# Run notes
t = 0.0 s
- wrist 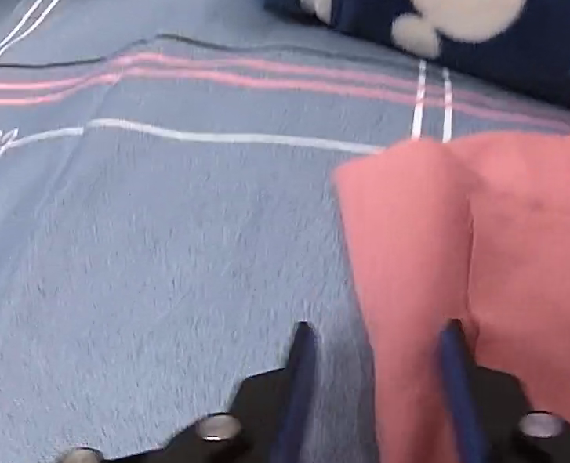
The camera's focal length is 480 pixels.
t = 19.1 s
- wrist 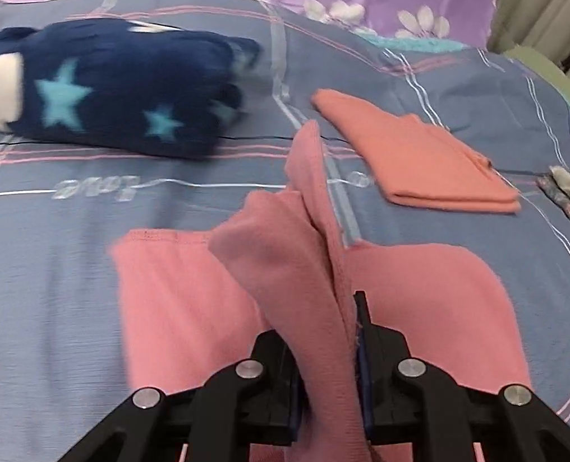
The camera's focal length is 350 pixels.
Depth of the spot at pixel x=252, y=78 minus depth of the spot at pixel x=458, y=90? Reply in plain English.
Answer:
Roughly -15.5 cm.
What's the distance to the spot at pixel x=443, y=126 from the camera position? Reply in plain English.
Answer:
Estimated at 55.0 cm.
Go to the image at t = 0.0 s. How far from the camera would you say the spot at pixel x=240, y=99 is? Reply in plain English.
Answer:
It's roughly 21.2 cm from the lens.
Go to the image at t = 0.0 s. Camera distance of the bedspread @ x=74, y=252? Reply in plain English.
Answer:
It's 17.1 cm away.
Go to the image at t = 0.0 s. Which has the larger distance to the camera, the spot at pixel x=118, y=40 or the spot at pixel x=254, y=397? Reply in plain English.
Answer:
The spot at pixel x=118, y=40, by depth.
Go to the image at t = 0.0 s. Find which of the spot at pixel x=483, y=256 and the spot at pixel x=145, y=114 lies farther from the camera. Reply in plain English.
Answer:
The spot at pixel x=145, y=114 is the farther one.
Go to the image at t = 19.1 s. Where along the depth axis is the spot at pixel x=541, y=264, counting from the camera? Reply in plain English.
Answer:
Roughly 30.0 cm.
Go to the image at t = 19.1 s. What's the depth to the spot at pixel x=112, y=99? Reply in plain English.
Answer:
21.1 cm, roughly.
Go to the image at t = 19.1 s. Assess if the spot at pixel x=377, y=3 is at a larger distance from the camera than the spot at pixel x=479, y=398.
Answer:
Yes.
